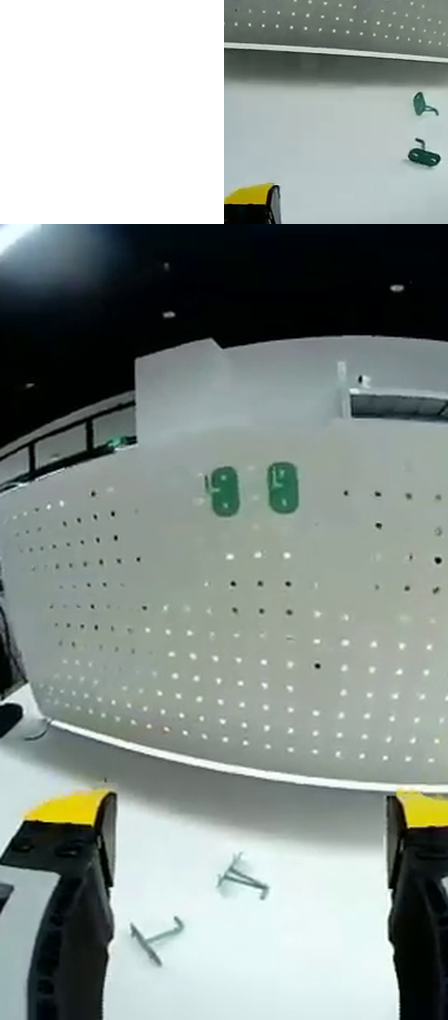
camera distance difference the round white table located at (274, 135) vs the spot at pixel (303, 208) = 5.7 cm.
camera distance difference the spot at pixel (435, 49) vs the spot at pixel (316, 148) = 15.8 cm.
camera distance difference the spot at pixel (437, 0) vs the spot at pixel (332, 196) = 10.5 cm.
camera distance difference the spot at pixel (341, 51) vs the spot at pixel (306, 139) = 13.0 cm.
